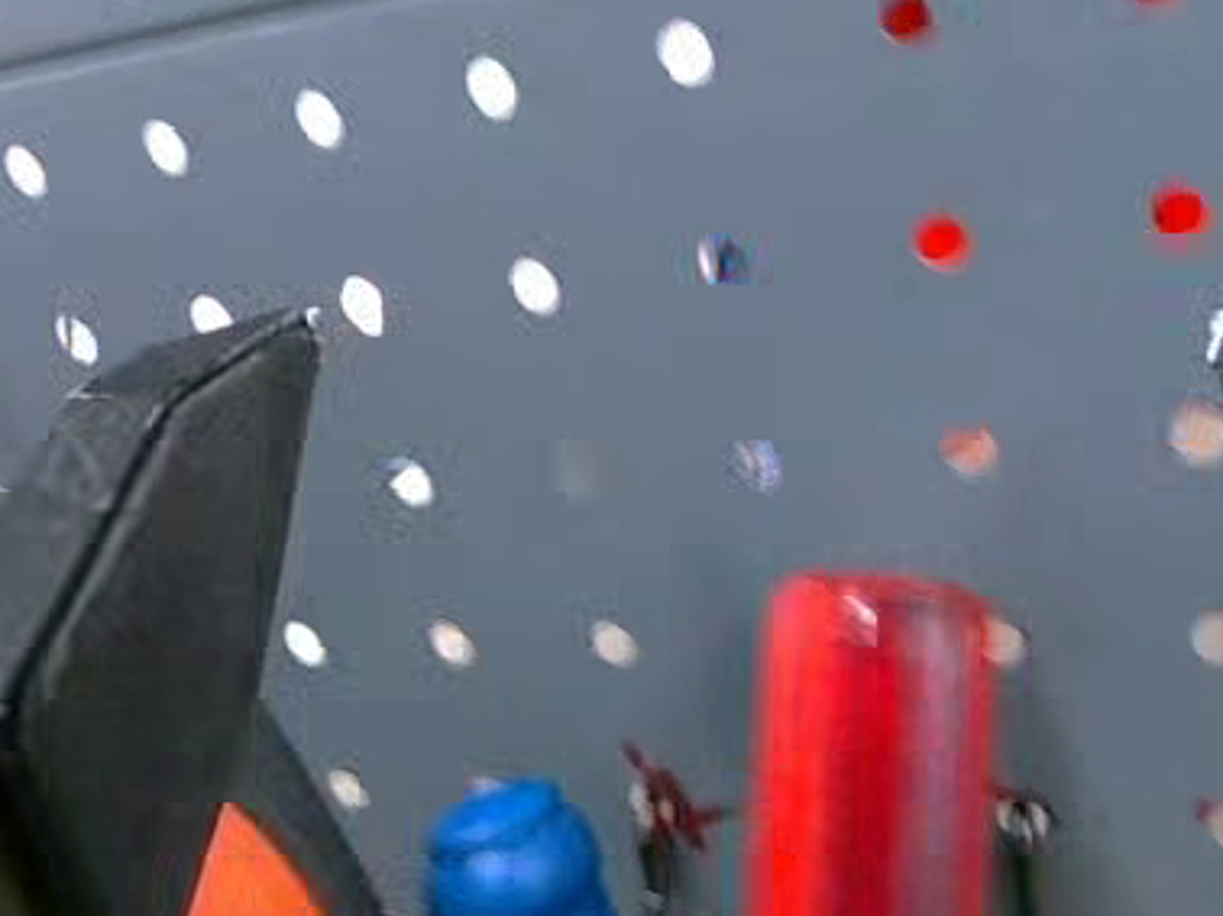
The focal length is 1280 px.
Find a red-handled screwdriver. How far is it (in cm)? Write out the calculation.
Location: (875, 788)
Endpoints: (751, 792), (990, 805)
Size in pixels = √((990 − 751)² + (805 − 792)²) = 239 px
Physical size ≈ 2.8 cm
Distance = focal length × physical size ÷ size in pixels = 1280 × 2.8 ÷ 239 = 15.0 cm
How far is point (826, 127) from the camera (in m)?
0.152
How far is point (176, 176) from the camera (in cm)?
18.3
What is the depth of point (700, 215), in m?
0.160
